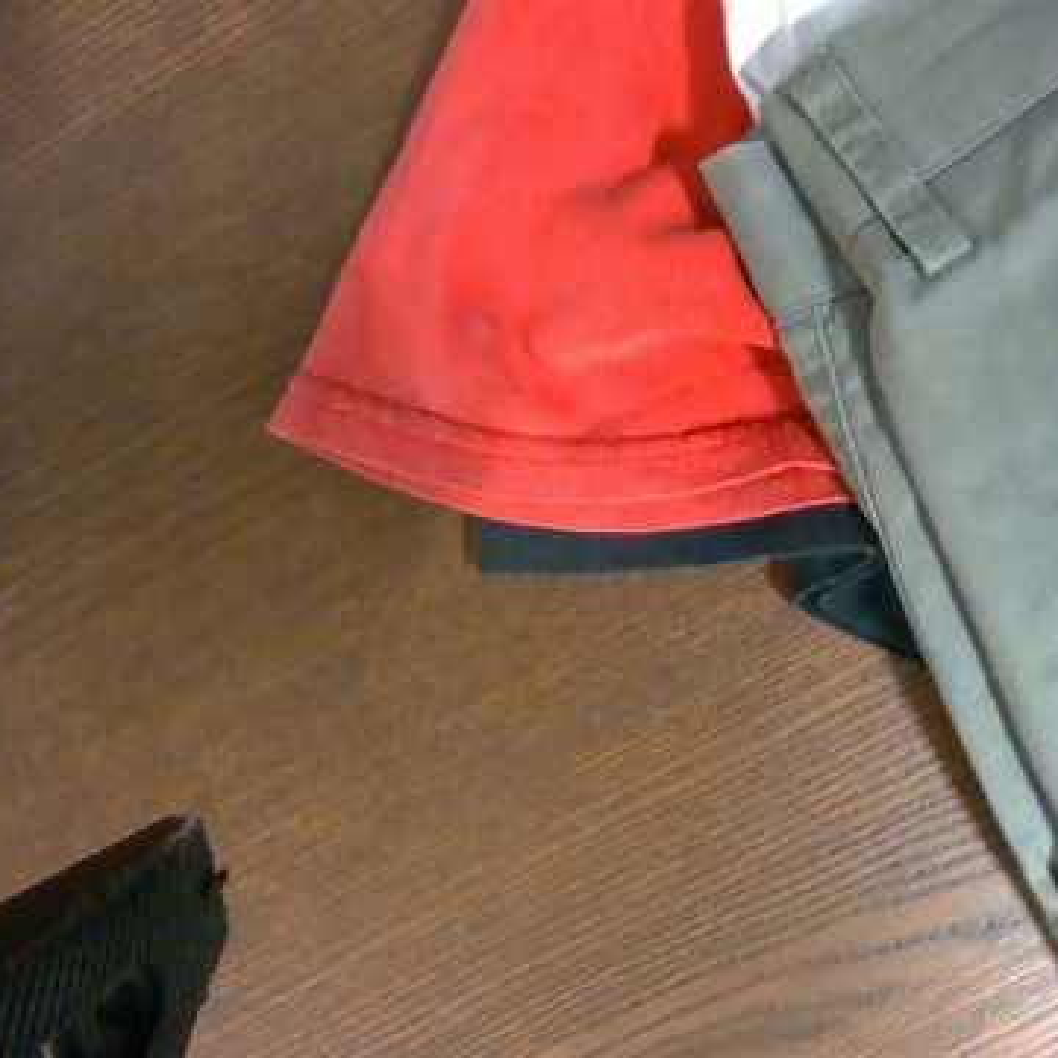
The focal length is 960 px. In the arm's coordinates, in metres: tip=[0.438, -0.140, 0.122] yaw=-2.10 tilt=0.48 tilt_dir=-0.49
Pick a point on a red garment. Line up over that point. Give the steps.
Red garment: at (542, 380)
Going straight down, the gripper lands at: (673, 699)
Gap right in the picture ≈ -0.031 m
Gap up in the picture ≈ 0.072 m
Picture right, in the arm's axes = (cos(yaw), sin(yaw)) = (cos(-2.10), sin(-2.10)) = (-0.505, -0.863)
Picture up, in the arm's axes = (-sin(yaw), cos(yaw)) = (0.863, -0.505)
Move = gap right × picture right + gap up × picture up = -0.031 × (-0.505, -0.863) + 0.072 × (0.863, -0.505) = (0.078, -0.010) m
New position = tip + move = (0.438, -0.140) + (0.078, -0.010) = (0.516, -0.150) m
Length of the move = √(0.078² + (-0.010)²) = 0.079 m
Already lined up (within 0.02 m)? 0.079 ≥ 0.02, so no
